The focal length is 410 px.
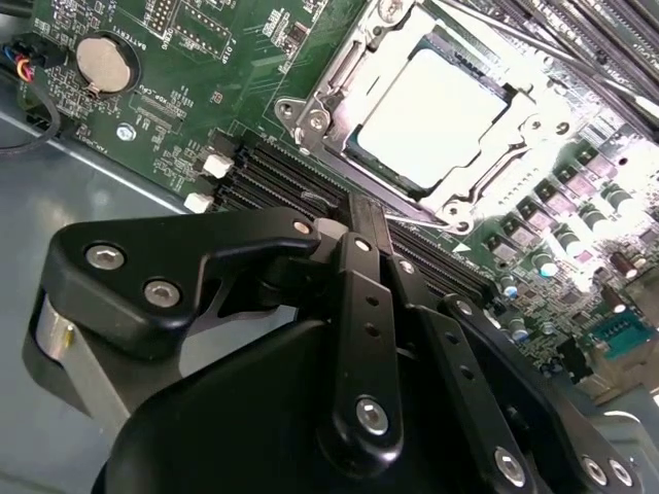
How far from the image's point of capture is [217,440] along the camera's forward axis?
56mm

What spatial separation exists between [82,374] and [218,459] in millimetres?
33

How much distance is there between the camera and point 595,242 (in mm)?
187

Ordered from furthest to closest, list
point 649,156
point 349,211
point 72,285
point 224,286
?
point 649,156 > point 349,211 > point 224,286 > point 72,285

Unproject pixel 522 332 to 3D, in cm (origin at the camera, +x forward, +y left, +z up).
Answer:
(21.2, -10.1, -4.6)

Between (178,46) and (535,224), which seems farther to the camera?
(535,224)

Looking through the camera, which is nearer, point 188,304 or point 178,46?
point 188,304

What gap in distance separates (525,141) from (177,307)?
14.6cm

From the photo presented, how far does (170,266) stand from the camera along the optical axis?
78mm

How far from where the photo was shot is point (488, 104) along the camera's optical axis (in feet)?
0.490

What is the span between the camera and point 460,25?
0.455 feet

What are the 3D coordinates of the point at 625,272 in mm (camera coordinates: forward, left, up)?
(183, -135, -12)

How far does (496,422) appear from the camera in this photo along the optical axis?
7.3 cm

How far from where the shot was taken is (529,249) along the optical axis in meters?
0.192

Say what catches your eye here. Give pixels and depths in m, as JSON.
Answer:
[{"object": "green motherboard", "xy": [186, 93], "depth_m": 0.161}, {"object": "cpu", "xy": [430, 122], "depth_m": 0.154}]

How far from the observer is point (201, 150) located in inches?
6.89

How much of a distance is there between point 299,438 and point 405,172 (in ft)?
0.411

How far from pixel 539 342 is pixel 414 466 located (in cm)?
19.3
